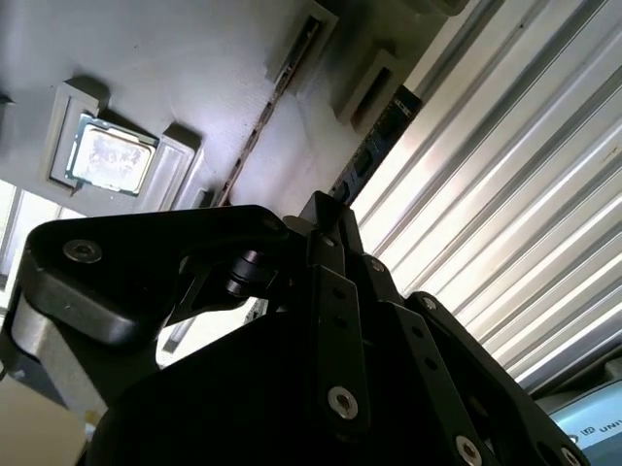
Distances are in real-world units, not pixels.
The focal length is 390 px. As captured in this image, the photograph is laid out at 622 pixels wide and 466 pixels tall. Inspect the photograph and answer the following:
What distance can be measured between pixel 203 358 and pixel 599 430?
0.342 m

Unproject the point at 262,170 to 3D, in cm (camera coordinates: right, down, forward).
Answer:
(-2.5, -3.3, 20.4)

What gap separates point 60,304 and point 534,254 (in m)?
0.260

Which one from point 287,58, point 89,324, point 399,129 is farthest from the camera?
point 287,58

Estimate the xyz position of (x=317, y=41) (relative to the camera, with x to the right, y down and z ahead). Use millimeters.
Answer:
(3, -77, 154)

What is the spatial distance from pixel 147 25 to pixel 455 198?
18.1 centimetres

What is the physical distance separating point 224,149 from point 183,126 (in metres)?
0.023

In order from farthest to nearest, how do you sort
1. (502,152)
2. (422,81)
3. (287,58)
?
(502,152) > (422,81) > (287,58)

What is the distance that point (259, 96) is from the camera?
18.5 cm

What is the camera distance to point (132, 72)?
177 mm

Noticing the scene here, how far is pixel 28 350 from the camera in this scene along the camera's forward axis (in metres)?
0.075

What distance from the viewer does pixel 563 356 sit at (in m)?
0.299

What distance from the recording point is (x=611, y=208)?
0.230 metres

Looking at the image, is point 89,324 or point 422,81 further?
point 422,81

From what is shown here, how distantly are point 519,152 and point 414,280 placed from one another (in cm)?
9.9

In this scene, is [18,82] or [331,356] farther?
[18,82]

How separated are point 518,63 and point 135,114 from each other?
0.189m

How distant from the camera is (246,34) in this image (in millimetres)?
170

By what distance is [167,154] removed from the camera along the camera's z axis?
18.9 cm

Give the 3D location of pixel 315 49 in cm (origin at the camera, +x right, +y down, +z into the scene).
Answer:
(0.2, -7.5, 15.6)

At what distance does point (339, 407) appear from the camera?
0.061 m

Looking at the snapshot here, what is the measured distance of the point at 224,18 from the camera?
0.167m

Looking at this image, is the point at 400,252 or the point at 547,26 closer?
the point at 547,26
